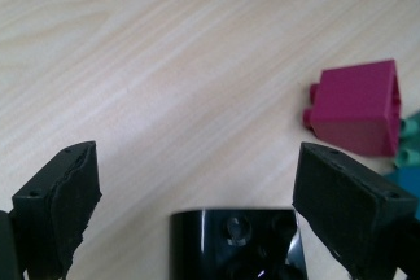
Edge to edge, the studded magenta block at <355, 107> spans 4.5 centimetres.
